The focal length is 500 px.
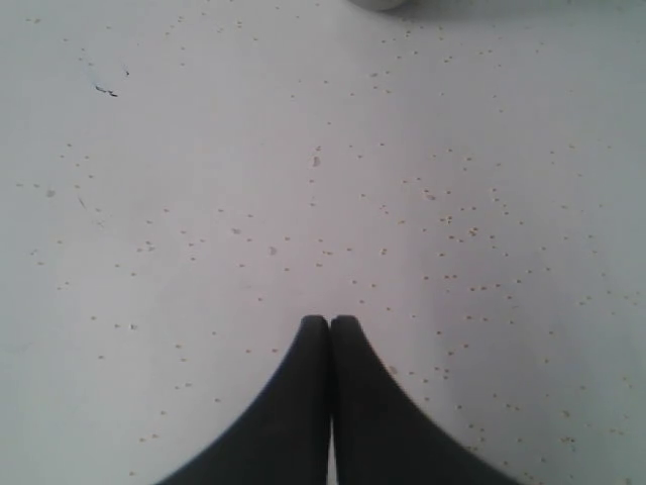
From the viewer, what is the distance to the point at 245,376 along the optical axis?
0.260m

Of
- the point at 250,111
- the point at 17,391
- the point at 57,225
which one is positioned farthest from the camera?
the point at 250,111

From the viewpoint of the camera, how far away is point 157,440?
9.82 inches

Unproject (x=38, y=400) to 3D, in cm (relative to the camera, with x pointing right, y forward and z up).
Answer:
(-14.1, 25.0, -9.0)

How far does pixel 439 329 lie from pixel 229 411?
119 mm

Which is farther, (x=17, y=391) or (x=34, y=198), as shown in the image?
(x=34, y=198)

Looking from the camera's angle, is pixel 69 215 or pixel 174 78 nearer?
pixel 69 215

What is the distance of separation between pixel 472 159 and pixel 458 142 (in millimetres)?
13

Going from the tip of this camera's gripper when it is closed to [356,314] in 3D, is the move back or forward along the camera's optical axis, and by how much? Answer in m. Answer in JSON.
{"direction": "forward", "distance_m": 0.153}

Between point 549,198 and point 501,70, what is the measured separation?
88 millimetres

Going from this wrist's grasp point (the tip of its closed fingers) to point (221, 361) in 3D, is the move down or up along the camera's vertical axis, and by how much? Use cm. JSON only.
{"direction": "down", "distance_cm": 4.2}

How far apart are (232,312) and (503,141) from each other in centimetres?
19.1

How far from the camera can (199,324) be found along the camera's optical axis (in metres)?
0.265

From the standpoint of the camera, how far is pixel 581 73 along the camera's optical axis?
0.323 meters

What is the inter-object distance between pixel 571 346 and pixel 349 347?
22.6 centimetres

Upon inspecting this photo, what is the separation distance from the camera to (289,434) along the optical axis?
0.070 m

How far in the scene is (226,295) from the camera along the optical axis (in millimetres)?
271

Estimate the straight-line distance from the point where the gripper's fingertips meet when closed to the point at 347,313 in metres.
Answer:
0.155

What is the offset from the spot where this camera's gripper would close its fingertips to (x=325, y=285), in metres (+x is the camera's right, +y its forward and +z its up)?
(0.000, 0.156, -0.005)

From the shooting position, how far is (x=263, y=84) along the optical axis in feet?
1.002

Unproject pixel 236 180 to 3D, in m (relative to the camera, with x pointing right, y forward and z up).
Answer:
(-0.049, 0.288, 0.023)

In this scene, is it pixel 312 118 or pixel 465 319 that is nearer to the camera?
pixel 465 319

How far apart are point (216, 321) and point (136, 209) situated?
7.8 cm

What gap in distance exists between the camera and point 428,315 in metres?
0.275

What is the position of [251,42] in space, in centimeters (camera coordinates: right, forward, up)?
(-4.4, 31.3, 11.1)

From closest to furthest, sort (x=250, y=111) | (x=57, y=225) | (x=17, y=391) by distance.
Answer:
(x=17, y=391) → (x=57, y=225) → (x=250, y=111)

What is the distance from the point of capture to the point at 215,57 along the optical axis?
308mm
